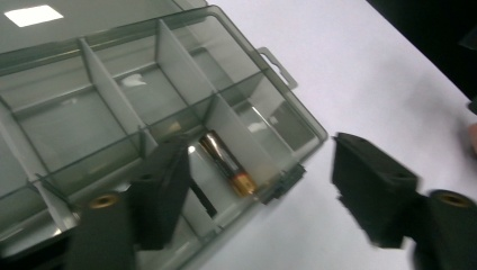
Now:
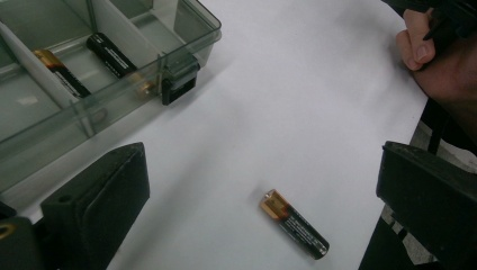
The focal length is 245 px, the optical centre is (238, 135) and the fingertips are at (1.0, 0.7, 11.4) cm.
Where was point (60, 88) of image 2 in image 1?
[200, 212]
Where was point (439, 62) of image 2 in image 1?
out of view
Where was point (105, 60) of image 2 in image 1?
[215, 158]
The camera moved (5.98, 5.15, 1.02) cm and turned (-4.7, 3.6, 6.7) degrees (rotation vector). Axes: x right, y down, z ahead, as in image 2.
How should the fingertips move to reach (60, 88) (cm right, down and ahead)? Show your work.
Same point in image 1: (200, 212)
Lens distortion: small
Corrected for the turn = (200, 212) rotated by (4.7, -3.6, -6.7) degrees = (193, 196)
Parallax in x = 193 − 60 = 133 px
Pixels from centre = 193 − 238 = -45 px
Depth = (focal length × move right − pixels from centre × move ahead) / parallax = (245 × 5.98 − (-45) × 1.02) / 133 = (1465.1 − (-45.9)) / 133 = 1511 / 133 = 11.4 cm
Right of the camera = (x − centre x) × depth / focal length = (60 − 238) × 11.4 / 245 = -8.3 cm
Down from the camera = (y − centre y) × depth / focal length = (88 − 135) × 11.4 / 245 = -2.2 cm
From the fingertips = (right, down, depth) − fingertips = (-8.3, -2.2, 11.4) − (1.0, 0.7, 11.4) = (-9.3, -2.9, 0.0) cm
Between the fingers? no
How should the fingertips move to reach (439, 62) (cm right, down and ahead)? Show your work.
Same point in image 1: out of view, so can't triangulate
Estimated depth ≈ 26.0 cm
Right of the camera ≈ 21.5 cm
Down from the camera ≈ -7.8 cm
From the fingertips = (right, down, depth) − fingertips = (21.5, -7.8, 26.0) − (1.0, 0.7, 11.4) = (20.5, -8.5, 14.6) cm
Between the fingers? no
